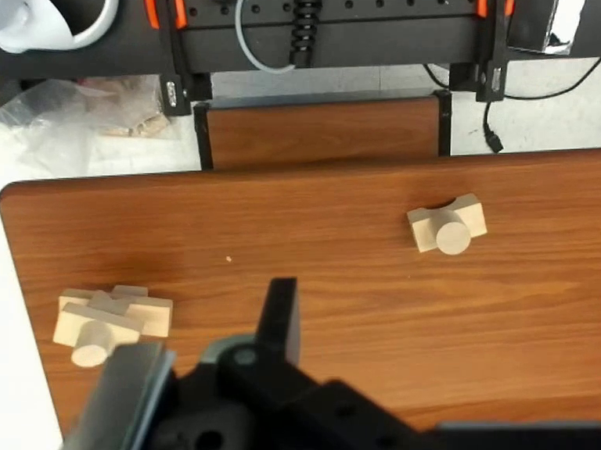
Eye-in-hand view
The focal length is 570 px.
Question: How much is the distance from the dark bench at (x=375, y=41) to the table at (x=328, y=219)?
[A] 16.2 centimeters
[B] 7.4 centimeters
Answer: A

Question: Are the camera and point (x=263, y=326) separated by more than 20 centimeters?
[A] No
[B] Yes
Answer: A

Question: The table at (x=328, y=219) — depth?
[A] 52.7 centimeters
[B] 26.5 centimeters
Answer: A

